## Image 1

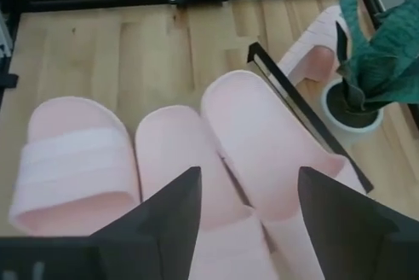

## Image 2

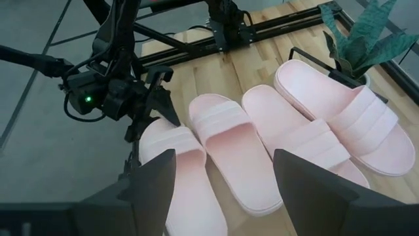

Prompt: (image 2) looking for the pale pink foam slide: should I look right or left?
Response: right

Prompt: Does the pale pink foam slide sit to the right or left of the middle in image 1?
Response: left

